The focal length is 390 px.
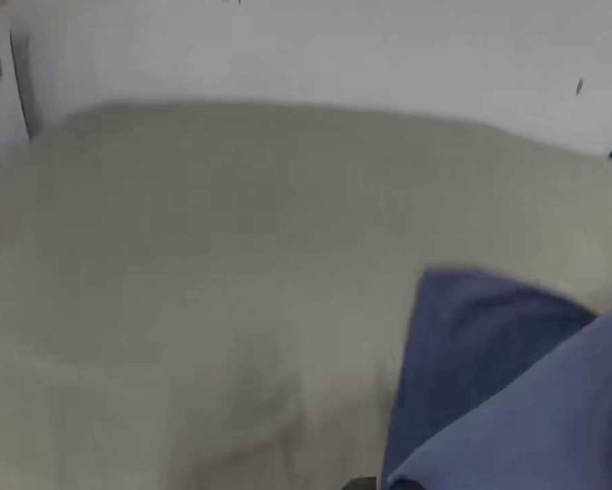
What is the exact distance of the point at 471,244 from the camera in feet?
1.61

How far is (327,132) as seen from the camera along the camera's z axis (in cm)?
78.4

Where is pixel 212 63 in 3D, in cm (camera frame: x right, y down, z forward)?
(-25.7, -47.7, 94.6)

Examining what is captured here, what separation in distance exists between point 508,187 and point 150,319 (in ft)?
2.05

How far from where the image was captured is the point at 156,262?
437mm

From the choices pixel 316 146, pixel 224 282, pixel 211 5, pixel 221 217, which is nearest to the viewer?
pixel 224 282

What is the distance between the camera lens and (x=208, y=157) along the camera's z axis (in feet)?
2.15

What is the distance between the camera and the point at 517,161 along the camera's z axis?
2.555ft

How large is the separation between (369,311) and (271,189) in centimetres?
26.5

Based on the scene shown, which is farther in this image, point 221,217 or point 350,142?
point 350,142

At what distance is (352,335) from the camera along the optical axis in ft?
1.18

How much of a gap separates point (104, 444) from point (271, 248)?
0.28 m

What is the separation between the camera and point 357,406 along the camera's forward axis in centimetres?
30.2

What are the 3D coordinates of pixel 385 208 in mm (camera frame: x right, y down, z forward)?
(111, -53, 543)

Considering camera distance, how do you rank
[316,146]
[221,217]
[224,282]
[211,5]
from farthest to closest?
[211,5], [316,146], [221,217], [224,282]

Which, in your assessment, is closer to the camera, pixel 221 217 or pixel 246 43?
pixel 221 217

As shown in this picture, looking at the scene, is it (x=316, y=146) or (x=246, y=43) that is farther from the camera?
(x=246, y=43)

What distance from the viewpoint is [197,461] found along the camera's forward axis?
264 millimetres

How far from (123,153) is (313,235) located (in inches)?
17.15

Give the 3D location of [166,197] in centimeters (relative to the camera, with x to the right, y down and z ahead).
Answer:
(-20.3, -7.4, 54.8)

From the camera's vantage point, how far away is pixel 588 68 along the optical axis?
0.84 meters

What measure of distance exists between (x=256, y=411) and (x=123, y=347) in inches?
5.87

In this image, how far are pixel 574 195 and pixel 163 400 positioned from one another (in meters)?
0.81
